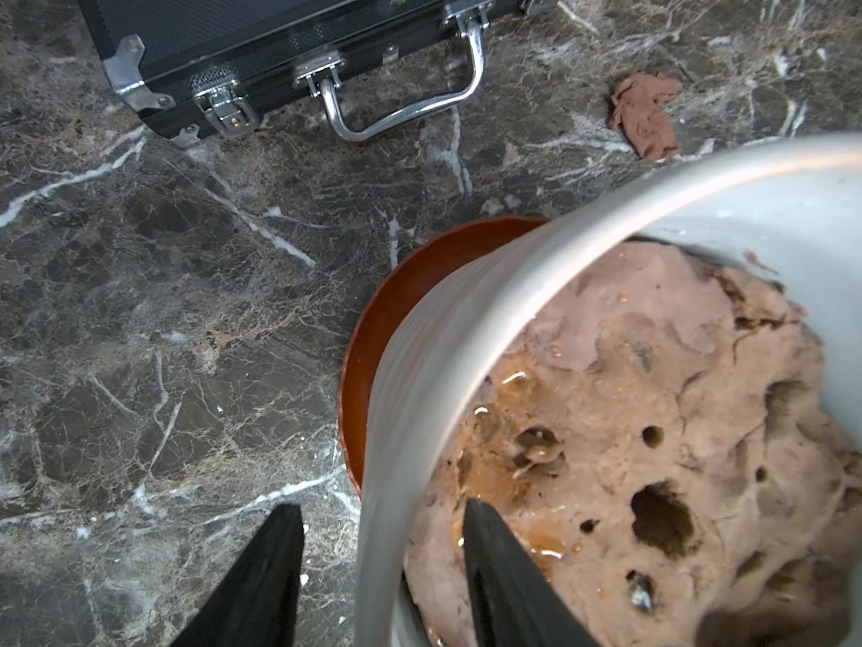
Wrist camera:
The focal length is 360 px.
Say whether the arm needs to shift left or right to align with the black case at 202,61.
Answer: From what I can see, left.
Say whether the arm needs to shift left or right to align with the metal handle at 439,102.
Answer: From what I can see, right.
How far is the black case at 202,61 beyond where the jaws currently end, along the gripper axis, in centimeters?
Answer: I'd say 14.7 centimeters.
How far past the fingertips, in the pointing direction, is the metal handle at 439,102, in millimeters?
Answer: Estimated 198 millimeters.
